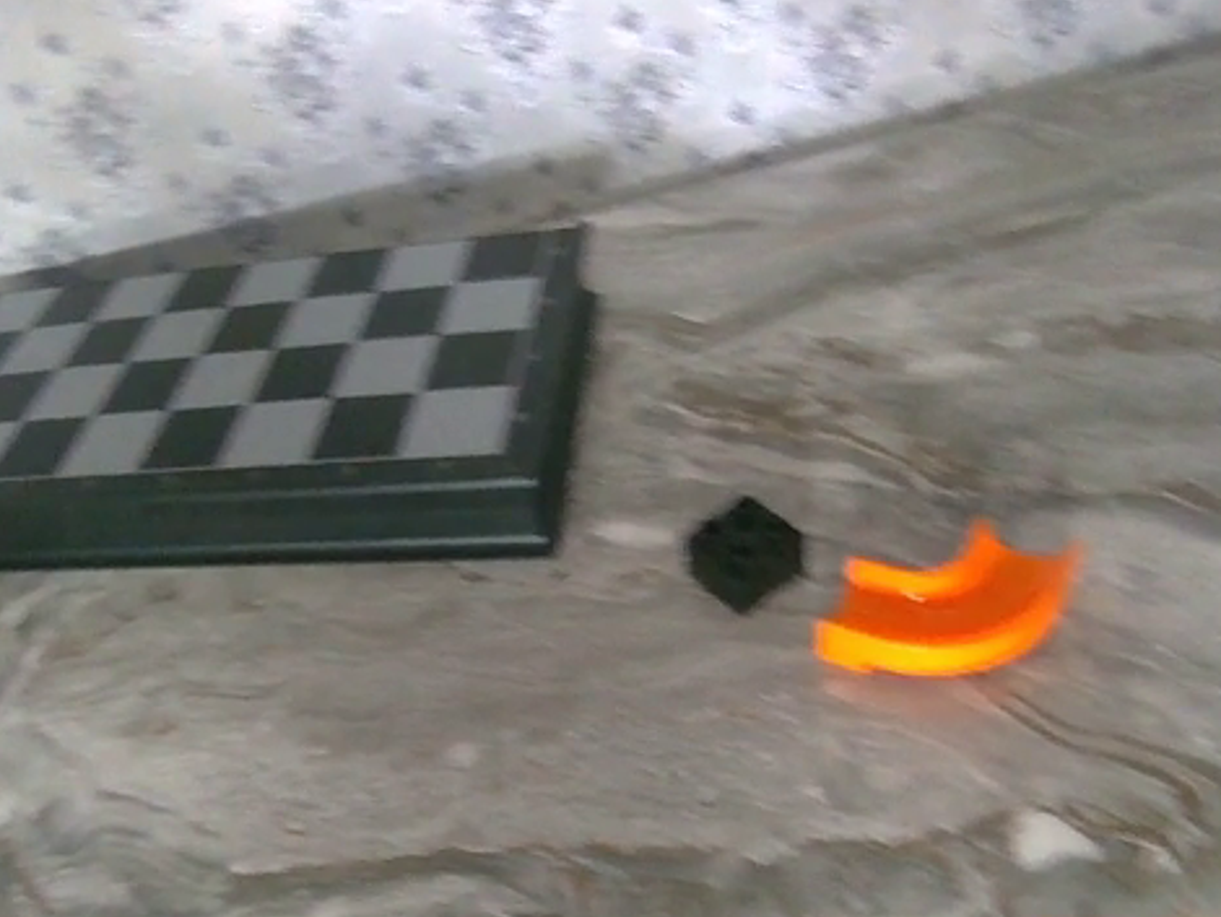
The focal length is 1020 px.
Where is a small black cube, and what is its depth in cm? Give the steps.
Pixel: (744, 554)
Edges: (698, 586), (788, 523)
Size in pixels = √((788 − 698)² + (586 − 523)²) = 110 px
Real size ≈ 3.8 cm
Distance from the camera = focal length × real size ÷ size in pixels = 1020 × 3.8 ÷ 110 = 35.2 cm
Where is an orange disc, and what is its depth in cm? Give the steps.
Pixel: (944, 614)
Edges: (840, 598), (1069, 598)
Size in pixels = 1069 − 840 = 229 px
Real size ≈ 7.1 cm
Distance from the camera = focal length × real size ÷ size in pixels = 1020 × 7.1 ÷ 229 = 31.6 cm
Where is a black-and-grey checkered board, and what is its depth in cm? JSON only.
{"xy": [237, 393], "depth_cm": 45.2}
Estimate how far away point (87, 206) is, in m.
0.576
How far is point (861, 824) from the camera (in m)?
0.301
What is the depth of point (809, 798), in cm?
31.0
